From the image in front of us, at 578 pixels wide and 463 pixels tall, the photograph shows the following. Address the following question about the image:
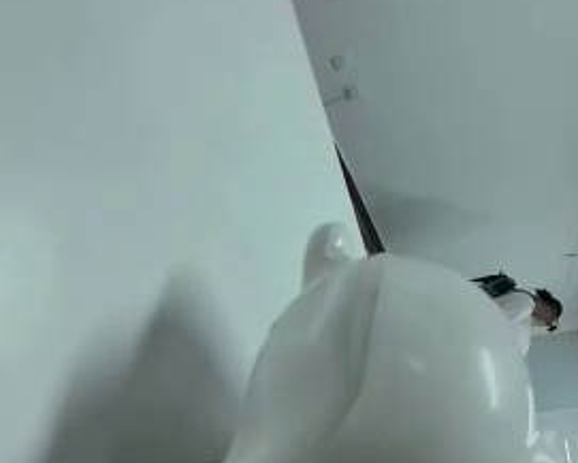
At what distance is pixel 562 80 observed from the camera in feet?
5.53

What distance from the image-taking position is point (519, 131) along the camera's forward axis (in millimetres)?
2033

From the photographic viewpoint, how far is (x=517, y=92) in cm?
186.3

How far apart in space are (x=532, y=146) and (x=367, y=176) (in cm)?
135.1

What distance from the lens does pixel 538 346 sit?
325.1 cm

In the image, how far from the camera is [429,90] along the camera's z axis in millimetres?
2058

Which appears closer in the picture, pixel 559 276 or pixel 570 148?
pixel 570 148

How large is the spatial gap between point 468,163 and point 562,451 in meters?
3.52

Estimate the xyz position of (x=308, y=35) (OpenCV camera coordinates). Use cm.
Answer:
(7.4, -126.6, 201.8)

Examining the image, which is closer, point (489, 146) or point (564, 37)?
point (564, 37)

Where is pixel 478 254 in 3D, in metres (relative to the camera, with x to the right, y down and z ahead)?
(1.966, 0.182, 2.984)

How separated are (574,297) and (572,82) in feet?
9.84

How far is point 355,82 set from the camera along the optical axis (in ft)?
7.08

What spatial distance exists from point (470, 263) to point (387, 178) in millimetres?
1431

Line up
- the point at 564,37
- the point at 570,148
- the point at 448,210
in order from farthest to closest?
the point at 448,210, the point at 570,148, the point at 564,37

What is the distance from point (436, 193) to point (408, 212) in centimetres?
32.2

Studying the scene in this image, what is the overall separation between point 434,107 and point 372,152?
1.912 feet

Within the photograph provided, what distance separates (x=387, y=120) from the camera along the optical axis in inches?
90.14

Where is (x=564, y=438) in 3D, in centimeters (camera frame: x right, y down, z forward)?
(316.6, 234.6, 233.5)

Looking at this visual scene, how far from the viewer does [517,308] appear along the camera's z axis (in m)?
1.94

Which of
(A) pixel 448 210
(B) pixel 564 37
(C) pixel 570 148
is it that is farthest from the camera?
(A) pixel 448 210

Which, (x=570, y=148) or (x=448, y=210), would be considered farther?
(x=448, y=210)

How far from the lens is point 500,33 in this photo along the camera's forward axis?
165.9cm
